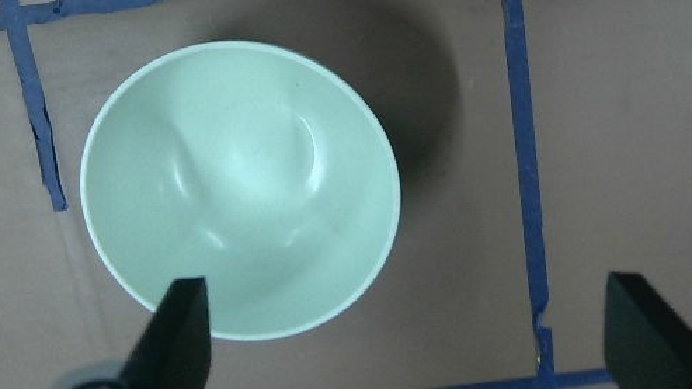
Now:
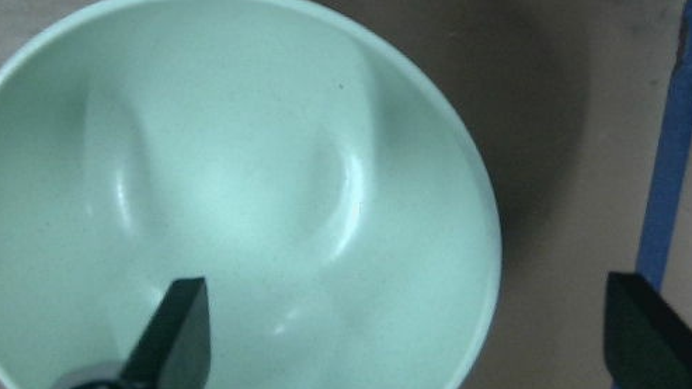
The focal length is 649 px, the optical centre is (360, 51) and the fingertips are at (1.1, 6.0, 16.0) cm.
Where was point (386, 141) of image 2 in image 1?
[331, 113]
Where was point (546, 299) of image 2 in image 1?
[466, 192]
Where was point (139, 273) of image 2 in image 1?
[201, 227]
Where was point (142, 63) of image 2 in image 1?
[174, 97]
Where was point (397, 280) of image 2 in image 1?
[355, 196]
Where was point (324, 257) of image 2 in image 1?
[312, 193]
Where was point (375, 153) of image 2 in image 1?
[327, 124]
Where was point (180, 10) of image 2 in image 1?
[188, 61]
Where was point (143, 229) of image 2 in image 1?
[198, 200]
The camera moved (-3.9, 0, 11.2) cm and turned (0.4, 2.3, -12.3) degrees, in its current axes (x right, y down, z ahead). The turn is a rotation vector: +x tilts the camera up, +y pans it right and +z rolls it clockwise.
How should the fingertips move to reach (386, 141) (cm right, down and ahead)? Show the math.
Same point in image 1: (331, 113)
Lens distortion: small
Without the rotation = (331, 113) rotated by (-0.4, -2.3, 12.3) degrees = (292, 107)
Disparity in x = 292 - 386 = -94 px
Pixels from centre = 292 - 360 = -68 px
Depth = (focal length * move right - pixels from centre * move ahead) / disparity = (649 * (-3.9) - (-68) * 11.2) / (-94) = (-2531.1 - (-761.6)) / (-94) = -1769.5 / (-94) = 18.8 cm
Right of the camera = (x - centre x) * depth / focal length = (386 - 360) * 18.8 / 649 = 0.8 cm
Down from the camera = (y - centre y) * depth / focal length = (141 - 51) * 18.8 / 649 = 2.6 cm
From the fingertips = (right, down, depth) - fingertips = (0.8, 2.6, 18.8) - (1.1, 6.0, 16.0) = (-0.3, -3.4, 2.8) cm
Is that point where the fingertips would close? no
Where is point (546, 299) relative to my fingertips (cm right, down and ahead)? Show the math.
Same point in image 1: (466, 192)
Lens distortion: small
Without the rotation = (466, 192) rotated by (-0.4, -2.3, 12.3) degrees = (407, 213)
Disparity in x = 407 - 546 = -139 px
Pixels from centre = 407 - 360 = 47 px
Depth = (focal length * move right - pixels from centre * move ahead) / disparity = (649 * (-3.9) - 47 * 11.2) / (-139) = (-2531.1 - 526.4) / (-139) = -3057.5 / (-139) = 22.0 cm
Right of the camera = (x - centre x) * depth / focal length = (546 - 360) * 22.0 / 649 = 6.3 cm
Down from the camera = (y - centre y) * depth / focal length = (299 - 51) * 22.0 / 649 = 8.4 cm
From the fingertips = (right, down, depth) - fingertips = (6.3, 8.4, 22.0) - (1.1, 6.0, 16.0) = (5.2, 2.4, 6.0) cm
Is that point where the fingertips would close? no
